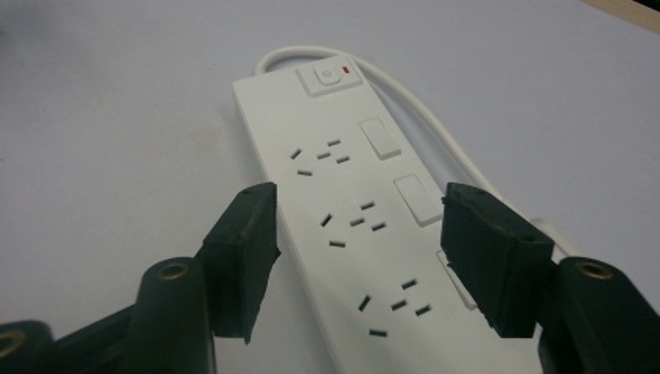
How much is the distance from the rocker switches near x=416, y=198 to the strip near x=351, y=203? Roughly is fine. 3 cm or so.
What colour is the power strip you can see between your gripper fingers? The power strip is white.
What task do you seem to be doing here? I seem to be reaching towards a power strip, perhaps to grasp it or press one of its switches.
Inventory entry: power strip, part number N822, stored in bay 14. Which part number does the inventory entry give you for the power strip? The part number given for the power strip is N822.
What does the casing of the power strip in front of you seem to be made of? Hard, smooth plastic
